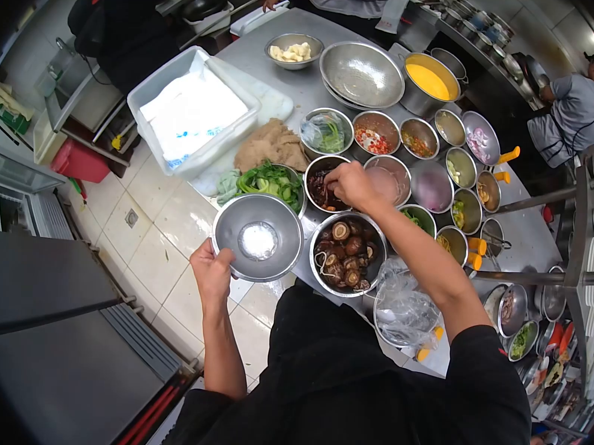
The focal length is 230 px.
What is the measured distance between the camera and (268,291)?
51.07 inches

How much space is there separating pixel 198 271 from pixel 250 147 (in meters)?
0.306

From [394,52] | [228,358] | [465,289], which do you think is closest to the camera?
[465,289]

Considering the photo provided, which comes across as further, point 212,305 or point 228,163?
point 228,163

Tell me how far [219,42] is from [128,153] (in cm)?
99.6

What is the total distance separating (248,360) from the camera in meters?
1.202

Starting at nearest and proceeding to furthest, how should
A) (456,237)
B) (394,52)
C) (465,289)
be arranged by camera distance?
(465,289), (456,237), (394,52)

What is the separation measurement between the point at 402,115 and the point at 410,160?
0.537 feet

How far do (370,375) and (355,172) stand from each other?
337 millimetres

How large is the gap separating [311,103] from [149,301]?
4.794ft

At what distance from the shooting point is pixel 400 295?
430 mm

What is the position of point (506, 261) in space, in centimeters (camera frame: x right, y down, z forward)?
(71.4, 14.0, 52.7)

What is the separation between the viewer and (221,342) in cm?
33.3

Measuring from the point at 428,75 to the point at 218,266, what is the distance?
0.776 m

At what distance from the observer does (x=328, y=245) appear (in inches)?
18.54

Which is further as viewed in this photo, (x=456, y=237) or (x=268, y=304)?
(x=268, y=304)

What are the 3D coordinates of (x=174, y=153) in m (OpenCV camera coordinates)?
(-0.287, -0.157, 0.460)

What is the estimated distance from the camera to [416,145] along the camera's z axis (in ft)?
1.857

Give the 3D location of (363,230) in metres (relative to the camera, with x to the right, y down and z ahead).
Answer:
(0.142, 0.017, 0.481)

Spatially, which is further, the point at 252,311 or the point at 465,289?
the point at 252,311

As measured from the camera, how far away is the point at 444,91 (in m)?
0.519

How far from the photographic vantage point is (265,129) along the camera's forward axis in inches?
20.26

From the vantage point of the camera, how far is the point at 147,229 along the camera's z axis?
1.254 meters
